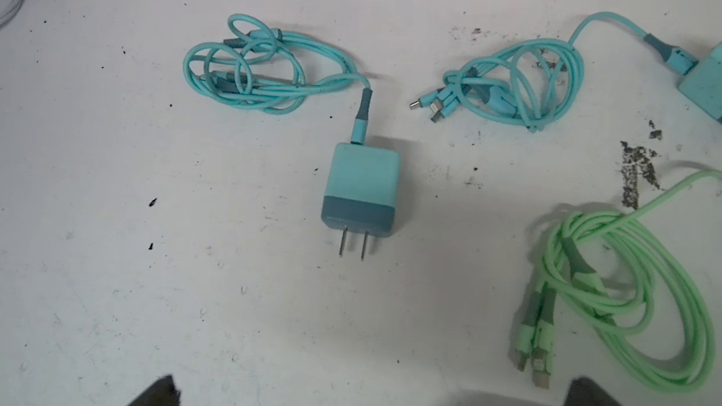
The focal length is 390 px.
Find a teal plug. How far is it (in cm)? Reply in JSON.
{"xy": [362, 185], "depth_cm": 22.3}
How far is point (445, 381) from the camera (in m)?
0.21
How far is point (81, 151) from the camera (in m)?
0.27
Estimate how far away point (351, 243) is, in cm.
23.9
